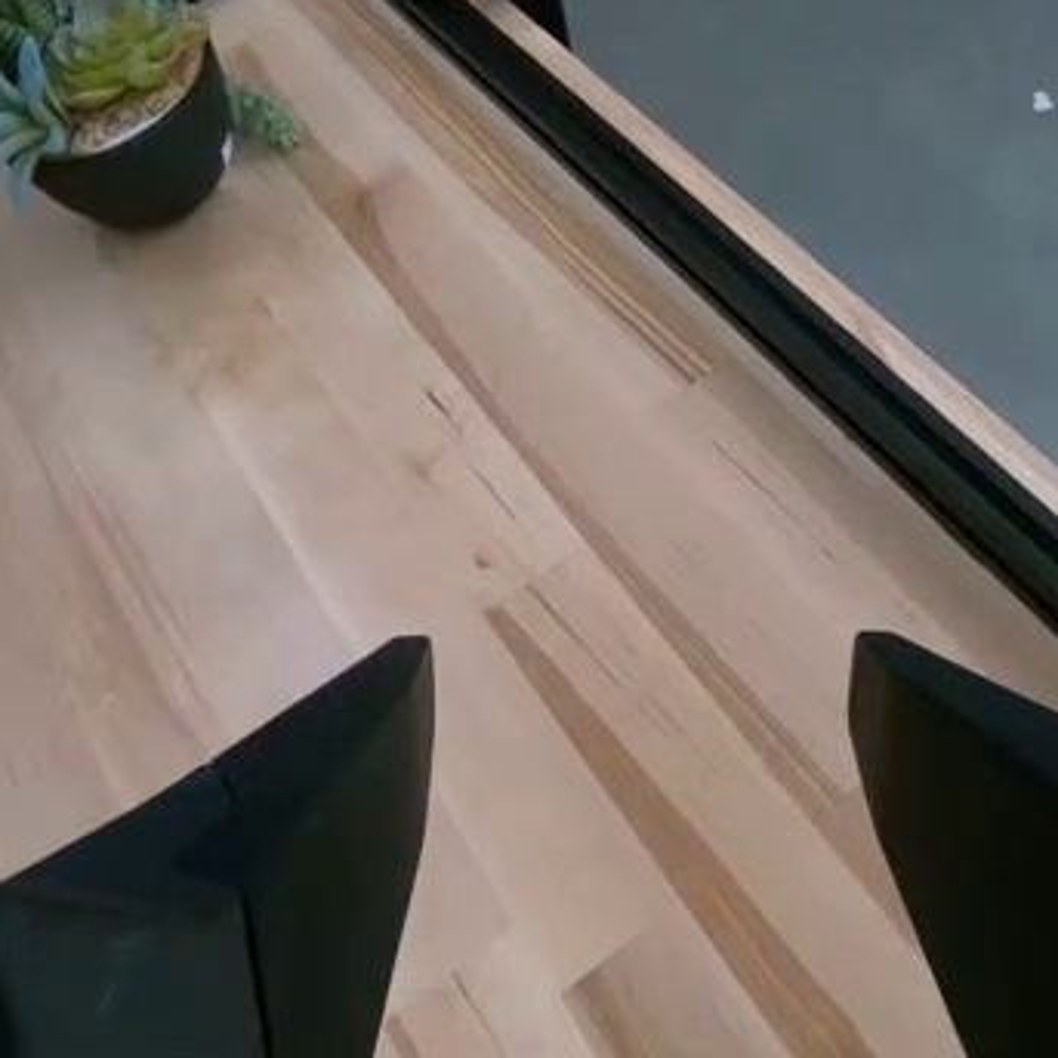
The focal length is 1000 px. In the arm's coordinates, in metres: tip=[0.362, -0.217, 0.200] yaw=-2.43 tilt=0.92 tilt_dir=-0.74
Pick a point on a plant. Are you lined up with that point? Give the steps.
Plant: at (97, 72)
Where the gripper would land if it went straight down: (716, 952)
Gap right in the image ≈ -0.218 m
Gap up in the image ≈ 0.318 m
Image right, in the arm's axes = (cos(yaw), sin(yaw)) = (cos(-2.43), sin(-2.43)) = (-0.757, -0.653)
Image up, in the arm's axes = (-sin(yaw), cos(yaw)) = (0.653, -0.757)
Move = gap right · image right + gap up · image up = -0.218 · (-0.757, -0.653) + 0.318 · (0.653, -0.757) = (0.373, -0.098) m
Goal = tip + move = (0.362, -0.217) + (0.373, -0.098) = (0.735, -0.315) m
Length of the move = √(0.373² + (-0.098)²) = 0.386 m
Lined up (within 0.02 m)? 0.386 ≥ 0.02, so no
